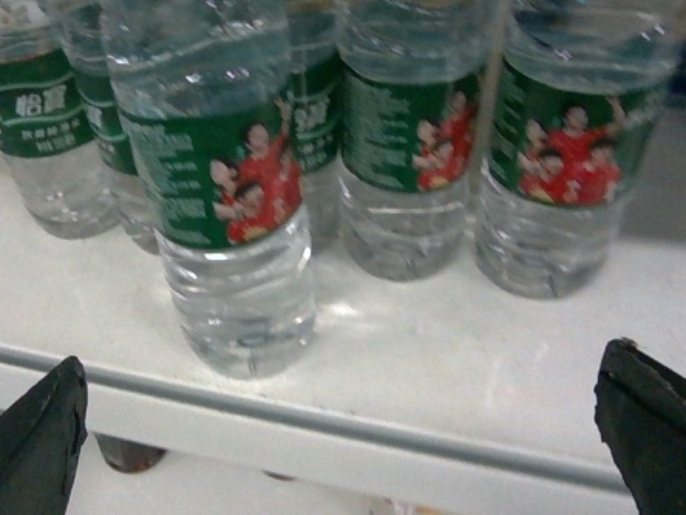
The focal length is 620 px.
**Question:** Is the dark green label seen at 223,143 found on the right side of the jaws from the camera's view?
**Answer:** No.

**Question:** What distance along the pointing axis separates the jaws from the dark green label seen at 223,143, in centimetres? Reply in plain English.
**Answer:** The dark green label seen at 223,143: 10.9 centimeters.

